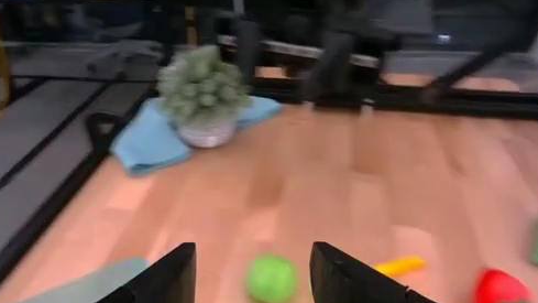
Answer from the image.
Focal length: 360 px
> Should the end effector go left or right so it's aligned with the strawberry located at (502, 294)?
Right.
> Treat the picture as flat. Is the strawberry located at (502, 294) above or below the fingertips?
Below.
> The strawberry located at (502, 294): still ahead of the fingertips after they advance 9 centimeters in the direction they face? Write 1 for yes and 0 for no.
1
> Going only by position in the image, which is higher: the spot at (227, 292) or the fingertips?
The fingertips.
